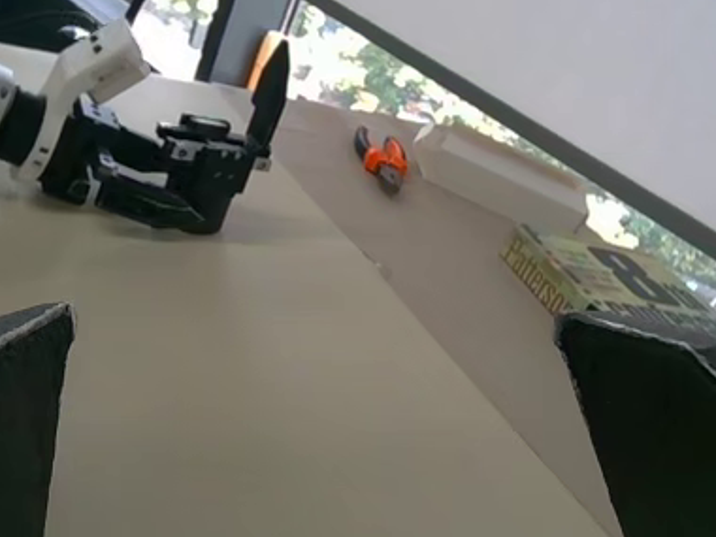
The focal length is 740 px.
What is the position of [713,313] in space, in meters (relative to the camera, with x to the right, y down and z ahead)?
(0.310, 0.039, 0.687)

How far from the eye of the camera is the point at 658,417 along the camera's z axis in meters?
0.085

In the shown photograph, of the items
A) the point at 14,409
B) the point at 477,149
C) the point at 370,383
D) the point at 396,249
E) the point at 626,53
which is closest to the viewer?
the point at 14,409

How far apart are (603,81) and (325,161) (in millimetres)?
488

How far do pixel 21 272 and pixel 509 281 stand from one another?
0.409 meters

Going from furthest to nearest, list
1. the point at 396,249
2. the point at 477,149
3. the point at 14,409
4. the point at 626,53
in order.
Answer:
the point at 626,53 → the point at 477,149 → the point at 396,249 → the point at 14,409

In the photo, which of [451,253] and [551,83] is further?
[551,83]

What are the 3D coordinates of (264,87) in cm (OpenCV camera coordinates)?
(-6.1, -11.9, 48.0)

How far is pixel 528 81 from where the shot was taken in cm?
109.3

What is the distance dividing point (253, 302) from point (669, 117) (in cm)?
72.2

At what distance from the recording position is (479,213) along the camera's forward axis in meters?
0.771

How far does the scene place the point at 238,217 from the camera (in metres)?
0.538

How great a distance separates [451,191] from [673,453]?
2.364 ft

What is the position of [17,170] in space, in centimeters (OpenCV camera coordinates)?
(-20.7, -5.9, 42.9)

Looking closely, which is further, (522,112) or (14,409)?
(522,112)

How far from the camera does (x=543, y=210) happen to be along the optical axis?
30.74 inches

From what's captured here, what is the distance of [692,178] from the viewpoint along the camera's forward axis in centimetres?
95.4

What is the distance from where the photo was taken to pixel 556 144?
1057 millimetres

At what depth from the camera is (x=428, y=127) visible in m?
0.819

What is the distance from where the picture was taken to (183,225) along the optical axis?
0.481 metres

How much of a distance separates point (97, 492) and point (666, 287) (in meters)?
0.560

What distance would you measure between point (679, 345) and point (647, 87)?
993mm
